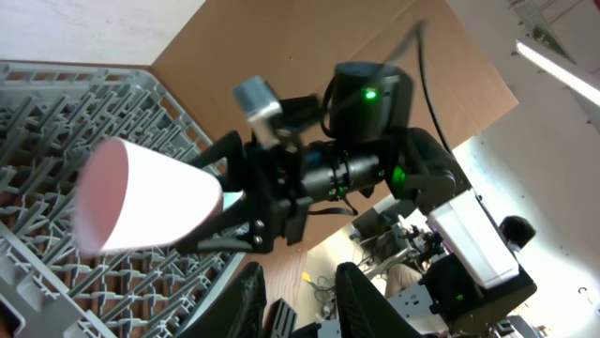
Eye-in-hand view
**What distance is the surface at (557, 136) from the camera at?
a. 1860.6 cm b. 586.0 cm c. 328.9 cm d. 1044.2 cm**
c

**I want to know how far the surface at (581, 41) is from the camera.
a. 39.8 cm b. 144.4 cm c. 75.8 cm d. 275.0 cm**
d

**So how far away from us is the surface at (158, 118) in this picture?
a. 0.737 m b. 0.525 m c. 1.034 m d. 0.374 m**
a

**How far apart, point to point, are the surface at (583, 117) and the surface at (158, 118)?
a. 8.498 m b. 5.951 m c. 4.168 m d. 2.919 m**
c

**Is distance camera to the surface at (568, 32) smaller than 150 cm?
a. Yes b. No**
b

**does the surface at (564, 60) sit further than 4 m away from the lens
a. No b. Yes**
a

